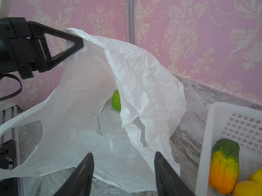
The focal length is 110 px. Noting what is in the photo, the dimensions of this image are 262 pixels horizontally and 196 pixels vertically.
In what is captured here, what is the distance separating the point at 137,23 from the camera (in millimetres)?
701

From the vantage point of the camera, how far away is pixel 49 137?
0.805 feet

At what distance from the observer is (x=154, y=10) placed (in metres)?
0.595

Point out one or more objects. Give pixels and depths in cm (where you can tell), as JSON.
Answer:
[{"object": "white perforated basket", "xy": [209, 122], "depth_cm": 26.2}, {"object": "bag", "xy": [75, 110]}]

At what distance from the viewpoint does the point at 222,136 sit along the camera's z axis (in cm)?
32.7

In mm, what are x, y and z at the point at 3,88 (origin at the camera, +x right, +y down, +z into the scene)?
(-531, -35, 419)

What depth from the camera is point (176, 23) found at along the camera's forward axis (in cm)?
54.4

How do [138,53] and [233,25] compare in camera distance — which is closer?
[138,53]

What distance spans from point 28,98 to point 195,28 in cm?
83.0

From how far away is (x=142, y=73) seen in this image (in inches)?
8.25

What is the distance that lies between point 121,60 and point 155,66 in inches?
3.58

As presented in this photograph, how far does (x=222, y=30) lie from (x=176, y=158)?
1.557 ft

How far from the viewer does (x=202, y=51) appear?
1.712 ft

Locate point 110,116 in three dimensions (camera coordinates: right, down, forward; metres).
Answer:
(-0.077, 0.066, 0.412)

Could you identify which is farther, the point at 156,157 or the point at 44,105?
the point at 44,105

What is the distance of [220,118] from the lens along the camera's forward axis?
12.42 inches

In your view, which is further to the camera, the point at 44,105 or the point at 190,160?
the point at 190,160

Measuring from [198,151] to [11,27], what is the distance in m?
0.437
